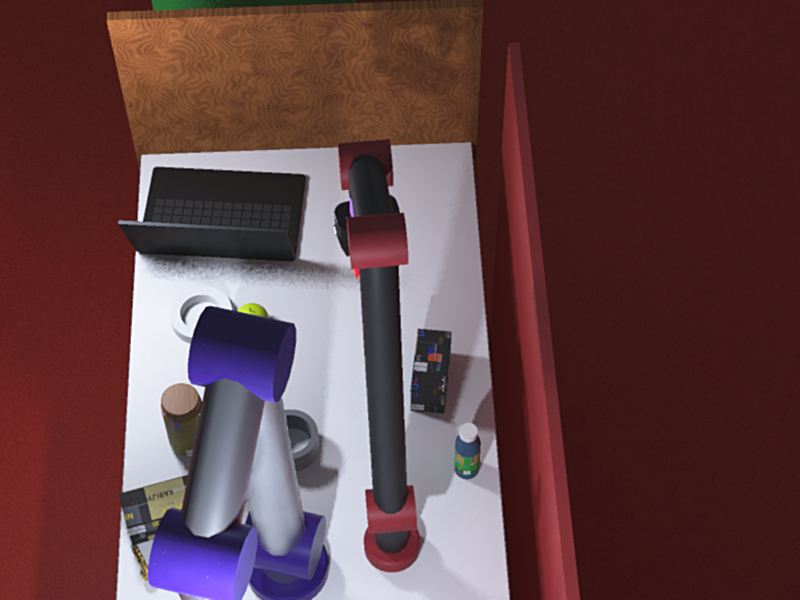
Input: I'd like the distance from the camera to the laptop at (222, 208). Reply in plain English.
Output: Estimated at 3.26 m.
Input: Q: distance between the bottle at (467, 452) and pixel (719, 14)? Reply in plain English.
Output: Approximately 2.07 m.
Input: Can you tell if the jar at (181, 416) is closer to the camera than pixel (249, 417)? True or false?
Output: False
Input: Which is farther out, pixel (619, 595) or the bottle at (467, 452)? Reply in plain English.
Output: Pixel (619, 595) sits farther back.
Input: So which is further, the box at (430, 371) or pixel (372, 202)? Reply in plain English.
Output: The box at (430, 371).
